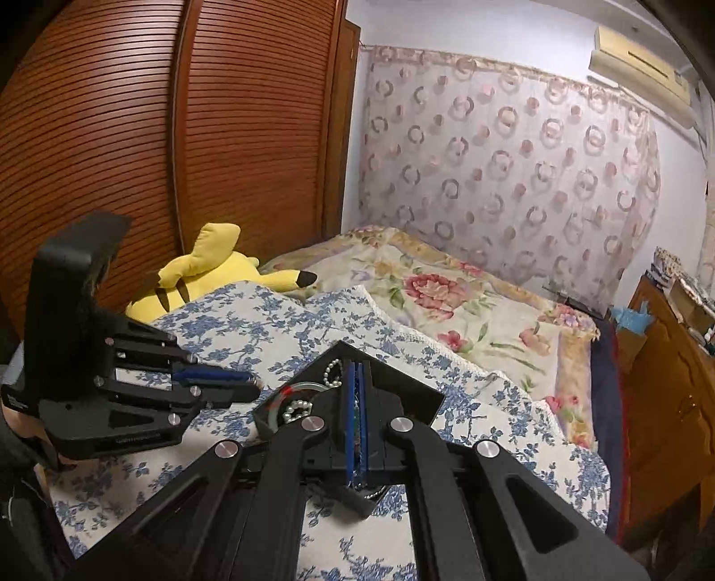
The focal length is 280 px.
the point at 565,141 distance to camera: 116 centimetres
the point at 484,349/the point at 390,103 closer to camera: The point at 484,349
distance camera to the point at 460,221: 186 centimetres
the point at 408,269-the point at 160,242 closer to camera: The point at 160,242
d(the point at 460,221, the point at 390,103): 107 centimetres
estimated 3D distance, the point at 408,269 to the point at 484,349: 53 centimetres
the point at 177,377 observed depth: 14 centimetres
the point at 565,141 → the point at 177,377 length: 209 centimetres
